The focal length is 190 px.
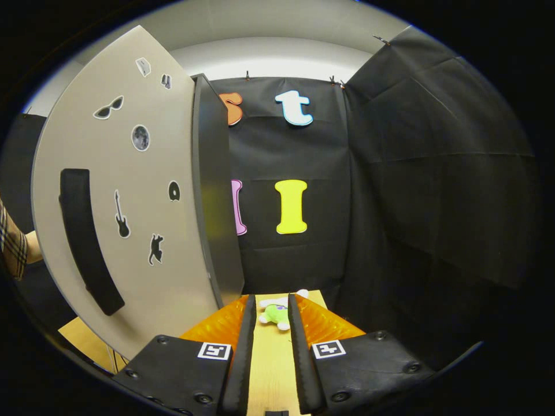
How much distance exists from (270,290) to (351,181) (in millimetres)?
879

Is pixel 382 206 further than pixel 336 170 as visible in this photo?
No

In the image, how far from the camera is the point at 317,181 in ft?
3.240

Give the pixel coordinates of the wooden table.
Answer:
(267, 370)

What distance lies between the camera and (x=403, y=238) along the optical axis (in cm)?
64.2

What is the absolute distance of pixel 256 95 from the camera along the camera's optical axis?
0.899m

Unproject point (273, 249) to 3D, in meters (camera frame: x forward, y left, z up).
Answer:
(0.990, 0.019, -0.256)

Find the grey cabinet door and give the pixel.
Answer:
(158,173)

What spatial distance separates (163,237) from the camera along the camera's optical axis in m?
0.262

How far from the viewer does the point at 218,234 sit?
0.506m

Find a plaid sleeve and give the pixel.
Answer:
(10, 242)

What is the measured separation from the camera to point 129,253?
0.171 meters

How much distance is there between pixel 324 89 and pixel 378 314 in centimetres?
155.3

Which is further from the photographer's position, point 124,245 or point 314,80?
point 314,80

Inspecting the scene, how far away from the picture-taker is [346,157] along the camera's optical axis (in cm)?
100.3

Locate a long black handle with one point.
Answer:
(87, 242)

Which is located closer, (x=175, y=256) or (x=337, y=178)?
(x=175, y=256)

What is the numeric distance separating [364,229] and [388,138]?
0.548 meters

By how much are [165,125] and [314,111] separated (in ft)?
3.097

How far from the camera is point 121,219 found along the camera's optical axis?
0.542ft

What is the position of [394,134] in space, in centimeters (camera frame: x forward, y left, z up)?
(64.4, -52.1, 36.8)
